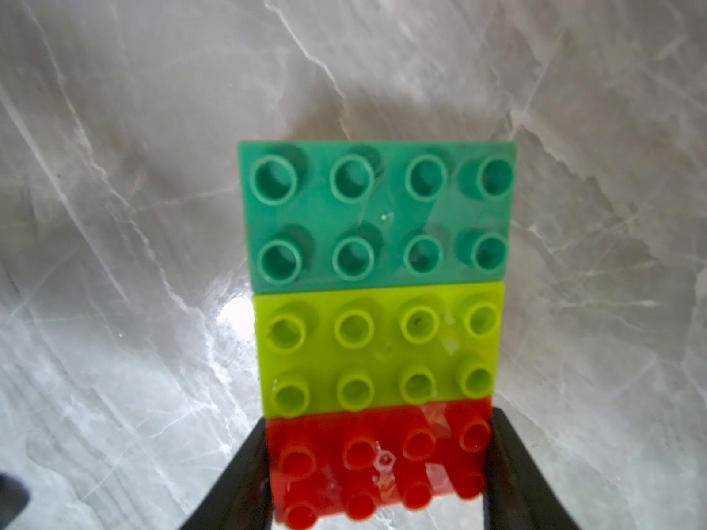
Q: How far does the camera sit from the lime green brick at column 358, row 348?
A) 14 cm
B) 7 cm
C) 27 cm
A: B
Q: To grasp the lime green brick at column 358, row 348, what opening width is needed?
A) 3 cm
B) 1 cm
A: A
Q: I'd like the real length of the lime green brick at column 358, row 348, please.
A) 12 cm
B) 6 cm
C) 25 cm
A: B
